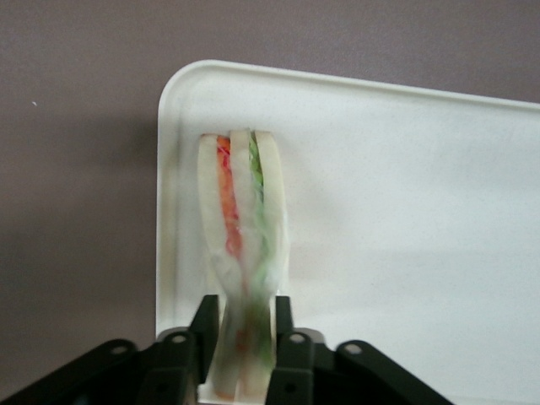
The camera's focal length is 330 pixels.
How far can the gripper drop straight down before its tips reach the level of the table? 8.6 cm
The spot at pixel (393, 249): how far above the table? 0.0 cm
